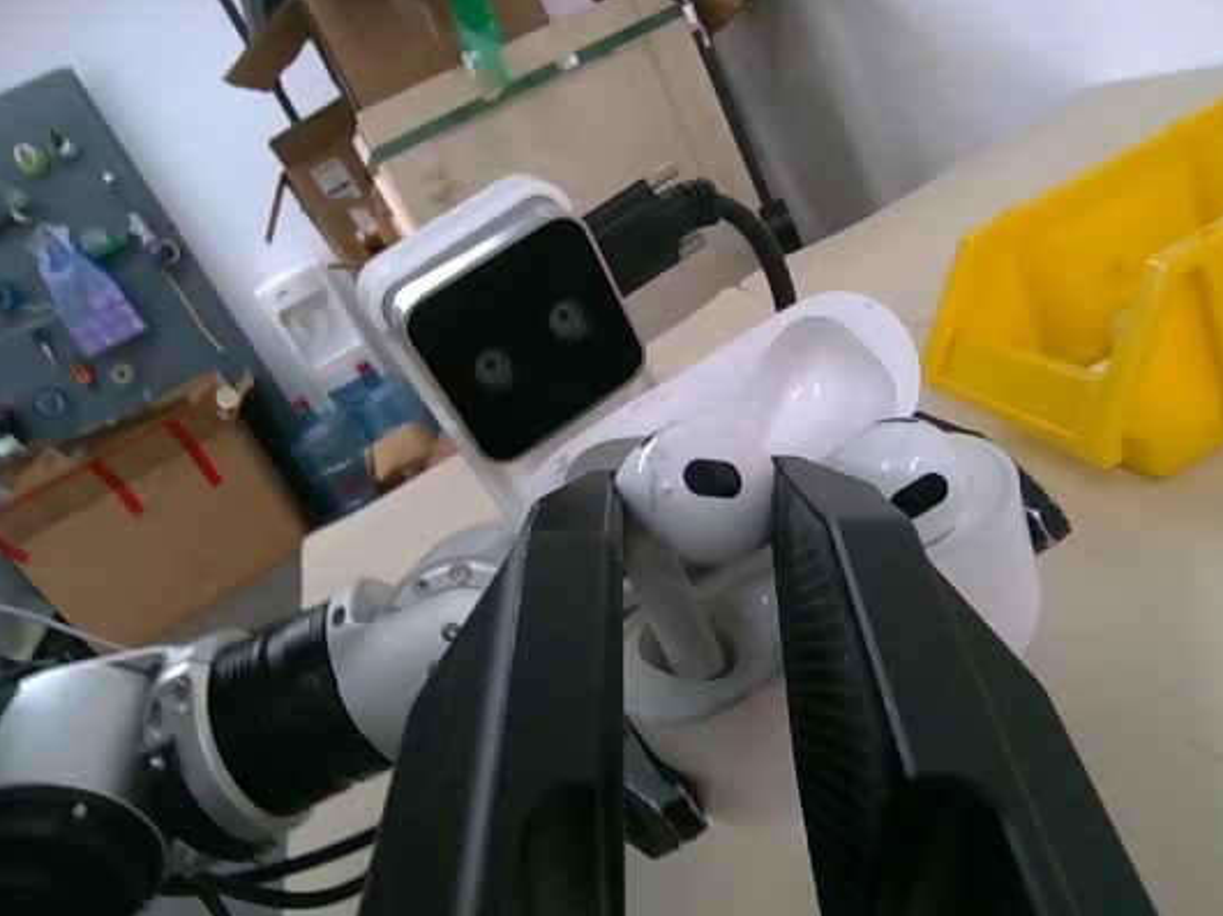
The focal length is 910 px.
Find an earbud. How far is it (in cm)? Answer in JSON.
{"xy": [693, 483], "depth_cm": 9.4}
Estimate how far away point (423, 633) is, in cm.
26.3
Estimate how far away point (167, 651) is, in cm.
28.7
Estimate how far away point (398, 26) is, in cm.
107.6
